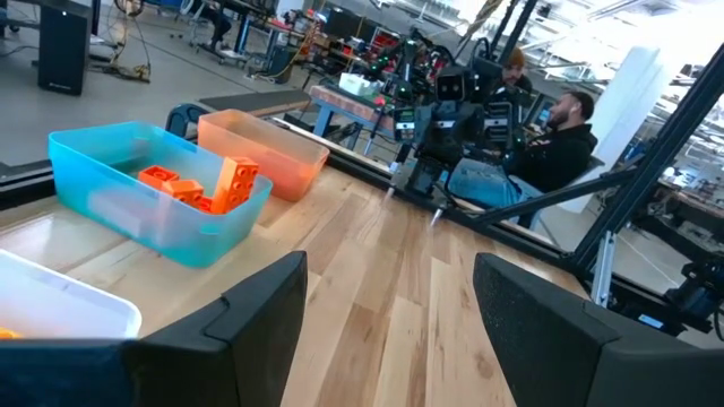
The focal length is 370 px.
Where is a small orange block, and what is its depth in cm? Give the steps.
Location: (184, 190)
Edge pixels: (169, 181), (201, 197)
Span in pixels = √((201 − 169)² + (197 − 181)²) = 36 px
Actual span ≈ 3.2 cm
Distance = focal length × actual span / span in pixels = 370 × 3.2 / 36 = 32.9 cm
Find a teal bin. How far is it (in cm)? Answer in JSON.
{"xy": [104, 197], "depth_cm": 33.6}
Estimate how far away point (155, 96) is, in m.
3.541
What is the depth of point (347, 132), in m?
2.787
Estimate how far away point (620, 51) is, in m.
3.815
